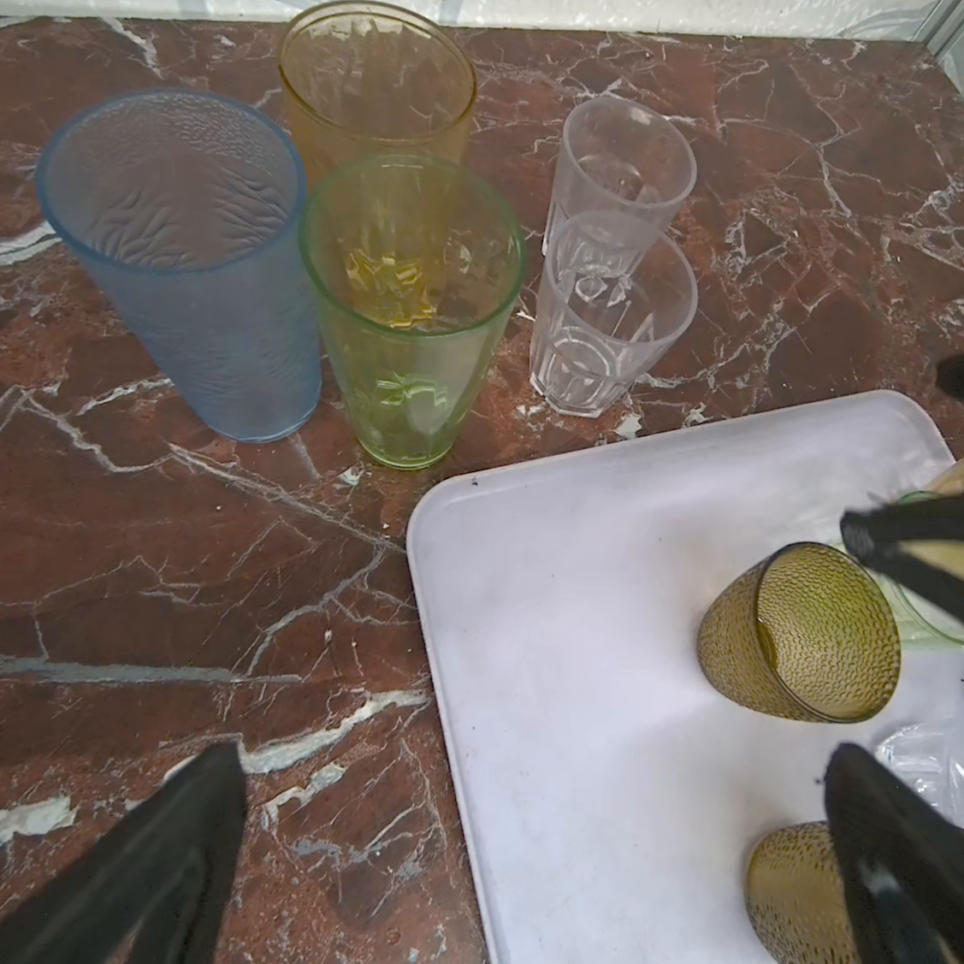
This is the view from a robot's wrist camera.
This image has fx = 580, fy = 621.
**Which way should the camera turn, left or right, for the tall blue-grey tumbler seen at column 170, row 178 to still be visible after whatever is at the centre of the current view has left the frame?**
left

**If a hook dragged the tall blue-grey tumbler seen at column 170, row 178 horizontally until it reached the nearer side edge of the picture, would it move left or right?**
left

